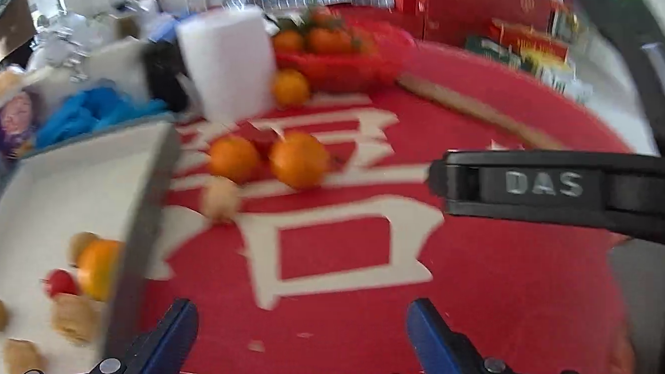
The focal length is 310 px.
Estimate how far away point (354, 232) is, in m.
0.18
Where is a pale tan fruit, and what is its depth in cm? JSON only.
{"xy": [222, 199], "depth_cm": 18.4}
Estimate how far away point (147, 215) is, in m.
0.18
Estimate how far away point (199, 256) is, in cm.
18.2
